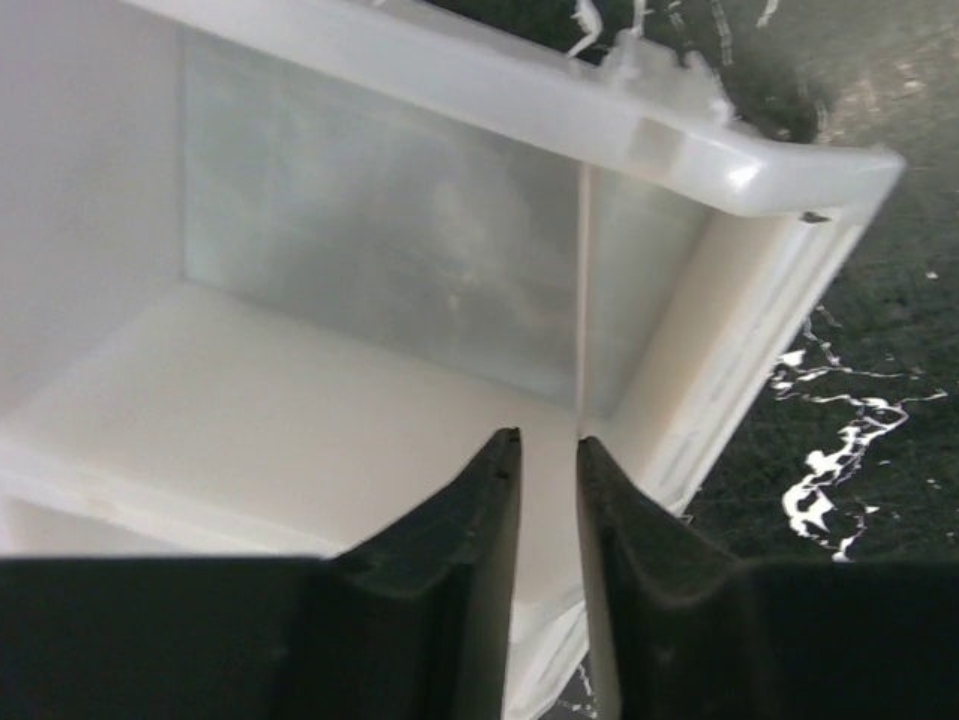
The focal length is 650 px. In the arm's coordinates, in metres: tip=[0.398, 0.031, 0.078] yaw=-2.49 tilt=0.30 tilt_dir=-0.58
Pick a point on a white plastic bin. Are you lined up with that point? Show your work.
White plastic bin: at (772, 167)
Spot straight below the gripper: (568, 316)
Error right in the picture ≈ 0.037 m
Error up in the picture ≈ 0.067 m
Picture right, in the arm's axes = (cos(yaw), sin(yaw)) = (cos(-2.49), sin(-2.49)) = (-0.795, -0.606)
Picture up, in the arm's axes = (-sin(yaw), cos(yaw)) = (0.606, -0.795)
Move = error right · picture right + error up · picture up = 0.037 · (-0.795, -0.606) + 0.067 · (0.606, -0.795) = (0.011, -0.076) m
Target = tip + move = (0.398, 0.031) + (0.011, -0.076) = (0.409, -0.045) m
Distance to move = √(0.011² + (-0.076)²) = 0.077 m
Lined up (within 0.02 m)? 0.077 ≥ 0.02, so no
